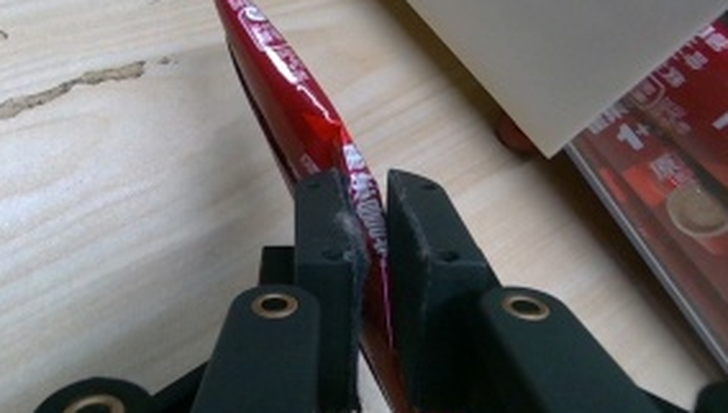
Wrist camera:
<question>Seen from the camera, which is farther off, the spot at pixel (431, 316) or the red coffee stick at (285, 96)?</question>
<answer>the red coffee stick at (285, 96)</answer>
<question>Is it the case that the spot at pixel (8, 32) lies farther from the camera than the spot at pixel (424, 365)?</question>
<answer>yes</answer>
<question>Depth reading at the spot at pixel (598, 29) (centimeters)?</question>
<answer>12.9 cm</answer>
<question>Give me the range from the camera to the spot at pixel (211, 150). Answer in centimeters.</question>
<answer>14.6 cm</answer>
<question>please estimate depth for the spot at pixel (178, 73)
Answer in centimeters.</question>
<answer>15.3 cm</answer>
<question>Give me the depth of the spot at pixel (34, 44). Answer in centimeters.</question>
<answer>14.2 cm</answer>
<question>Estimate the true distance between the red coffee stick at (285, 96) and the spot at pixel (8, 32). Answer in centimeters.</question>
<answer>9.3 cm</answer>
